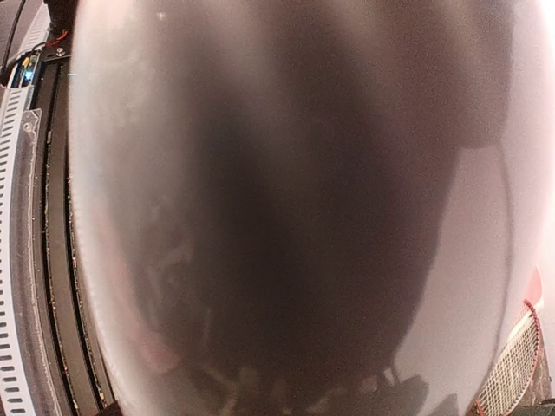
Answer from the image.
The range from the camera to the spot at pixel column 18, row 292 is 21.2 centimetres.
The range from the camera to the spot at pixel column 53, row 61 is 32.3 centimetres.
The range from the camera to the spot at pixel column 56, row 55 is 32.2 centimetres.
